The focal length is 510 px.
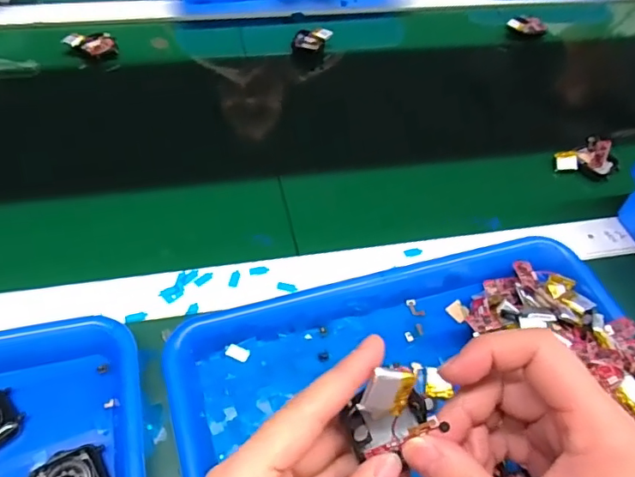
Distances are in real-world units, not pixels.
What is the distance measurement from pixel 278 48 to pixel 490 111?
1.073 m

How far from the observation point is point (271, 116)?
3.562 ft

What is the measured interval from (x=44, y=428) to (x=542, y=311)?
1.164 ft

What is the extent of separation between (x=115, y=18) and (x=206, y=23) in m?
0.113

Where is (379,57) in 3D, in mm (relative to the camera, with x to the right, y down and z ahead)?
(204, -609, 1741)

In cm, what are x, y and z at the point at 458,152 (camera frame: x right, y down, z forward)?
(45.6, -27.7, 167.7)

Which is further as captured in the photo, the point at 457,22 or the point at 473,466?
the point at 457,22

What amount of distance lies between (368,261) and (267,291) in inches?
3.60

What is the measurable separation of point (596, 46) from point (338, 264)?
107.5cm

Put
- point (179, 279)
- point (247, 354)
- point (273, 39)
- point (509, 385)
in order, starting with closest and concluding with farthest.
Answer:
point (509, 385) < point (247, 354) < point (179, 279) < point (273, 39)

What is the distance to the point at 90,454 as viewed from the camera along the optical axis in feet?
0.983

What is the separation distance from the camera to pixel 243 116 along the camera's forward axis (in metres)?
1.105

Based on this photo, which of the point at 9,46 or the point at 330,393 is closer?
the point at 330,393

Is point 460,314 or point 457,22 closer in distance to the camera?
point 460,314

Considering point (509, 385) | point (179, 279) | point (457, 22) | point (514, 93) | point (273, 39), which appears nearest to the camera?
point (509, 385)

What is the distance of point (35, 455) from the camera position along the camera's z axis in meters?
0.302

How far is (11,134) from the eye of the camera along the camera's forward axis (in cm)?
223.6

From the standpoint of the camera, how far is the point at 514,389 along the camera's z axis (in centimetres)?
22.7

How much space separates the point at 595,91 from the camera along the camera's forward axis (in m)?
1.243

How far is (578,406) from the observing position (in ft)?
0.639

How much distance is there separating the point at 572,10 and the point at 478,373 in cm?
120.1

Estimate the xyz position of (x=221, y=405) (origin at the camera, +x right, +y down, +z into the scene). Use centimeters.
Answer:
(-6.5, 11.2, 33.3)

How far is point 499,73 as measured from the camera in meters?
1.450
